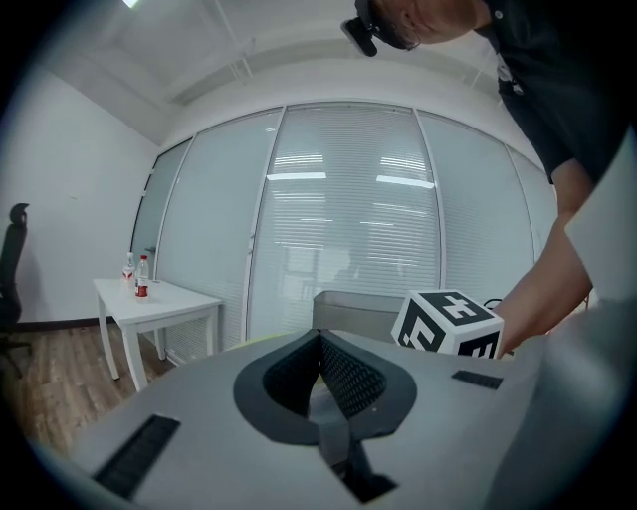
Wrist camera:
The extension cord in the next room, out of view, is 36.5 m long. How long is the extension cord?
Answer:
36.5 m
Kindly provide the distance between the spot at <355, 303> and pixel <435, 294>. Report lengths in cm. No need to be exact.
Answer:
41cm
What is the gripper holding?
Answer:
The gripper doesn't appear to be holding anything.
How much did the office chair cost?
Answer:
Can't tell from the photo.
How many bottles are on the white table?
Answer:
Two bottles.
